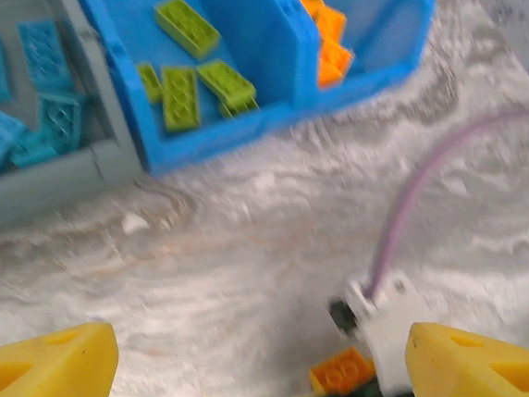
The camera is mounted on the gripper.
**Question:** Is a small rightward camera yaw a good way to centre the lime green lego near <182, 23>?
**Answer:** no

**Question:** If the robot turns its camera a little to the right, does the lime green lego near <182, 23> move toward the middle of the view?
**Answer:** no

